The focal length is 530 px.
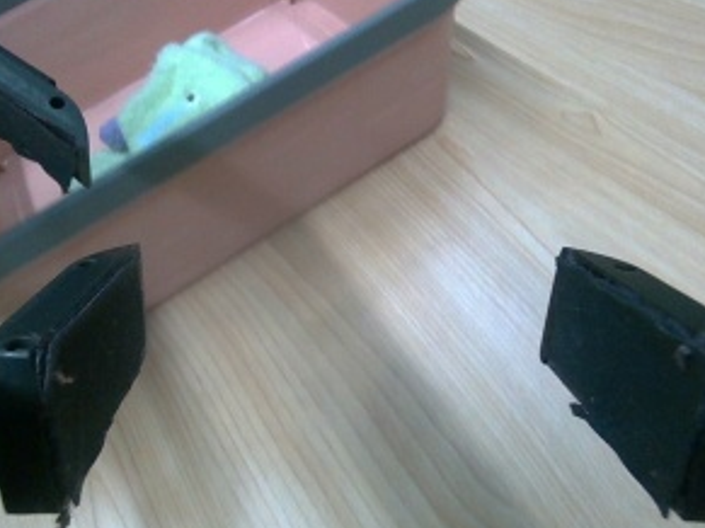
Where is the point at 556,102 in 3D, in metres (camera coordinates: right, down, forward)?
(0.105, -0.084, 0.286)

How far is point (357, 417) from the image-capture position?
211mm

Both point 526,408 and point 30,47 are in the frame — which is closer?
point 526,408

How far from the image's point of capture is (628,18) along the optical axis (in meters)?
0.311

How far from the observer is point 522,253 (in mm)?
241

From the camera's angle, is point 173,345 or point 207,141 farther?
point 173,345

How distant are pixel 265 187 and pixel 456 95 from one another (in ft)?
0.427

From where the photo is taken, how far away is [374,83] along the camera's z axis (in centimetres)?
22.7

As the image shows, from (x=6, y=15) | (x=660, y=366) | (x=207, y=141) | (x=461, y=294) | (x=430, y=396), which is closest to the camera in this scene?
(x=660, y=366)

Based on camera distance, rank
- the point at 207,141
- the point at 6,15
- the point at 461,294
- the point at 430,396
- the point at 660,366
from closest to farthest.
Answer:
the point at 660,366, the point at 207,141, the point at 430,396, the point at 461,294, the point at 6,15

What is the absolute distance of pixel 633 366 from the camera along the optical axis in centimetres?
8.1

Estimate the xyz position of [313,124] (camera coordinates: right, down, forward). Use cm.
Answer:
(-1.7, -5.9, 22.3)

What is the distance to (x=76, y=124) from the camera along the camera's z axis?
0.372ft

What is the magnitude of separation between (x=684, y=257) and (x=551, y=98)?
0.350 ft

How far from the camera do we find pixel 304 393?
21.9 cm

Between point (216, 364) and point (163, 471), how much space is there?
0.158ft

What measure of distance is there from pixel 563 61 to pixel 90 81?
28.7cm

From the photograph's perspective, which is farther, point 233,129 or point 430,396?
point 430,396

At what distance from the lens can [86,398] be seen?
68 mm

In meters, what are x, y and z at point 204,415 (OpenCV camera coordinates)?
(-0.063, 0.064, 0.219)

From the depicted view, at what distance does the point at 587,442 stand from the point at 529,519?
0.035 meters

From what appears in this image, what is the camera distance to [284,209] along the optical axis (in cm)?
25.4

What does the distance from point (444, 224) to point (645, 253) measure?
0.083 metres
